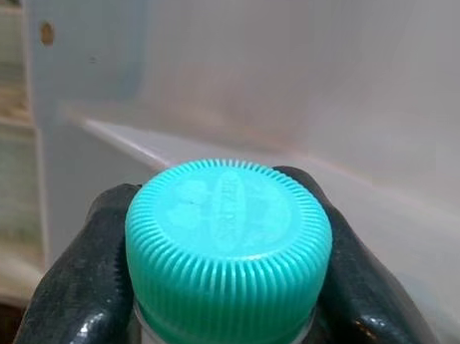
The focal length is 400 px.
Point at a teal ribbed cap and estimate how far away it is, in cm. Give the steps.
Position in the image: (228, 238)
Opposite edges: (128, 261), (327, 261)
Size in the image = 327 − 128 = 199 px
Actual size ≈ 3.0 cm
Distance from the camera = focal length × actual size / size in the image = 400 × 3.0 / 199 = 6.0 cm
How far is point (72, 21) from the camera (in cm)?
25.8
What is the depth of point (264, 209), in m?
0.07
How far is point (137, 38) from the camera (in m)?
0.28
